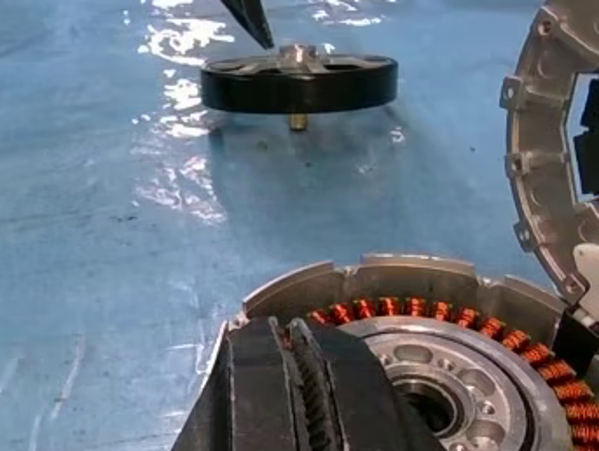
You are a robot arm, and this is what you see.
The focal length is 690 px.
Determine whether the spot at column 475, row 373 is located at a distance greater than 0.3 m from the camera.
No.
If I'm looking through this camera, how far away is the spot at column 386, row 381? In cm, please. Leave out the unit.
8.0
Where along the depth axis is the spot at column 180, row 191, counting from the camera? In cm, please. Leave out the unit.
27.9
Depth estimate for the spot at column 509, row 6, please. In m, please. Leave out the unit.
0.447
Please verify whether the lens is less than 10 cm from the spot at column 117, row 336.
No.
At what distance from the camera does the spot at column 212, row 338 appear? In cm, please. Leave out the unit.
20.9
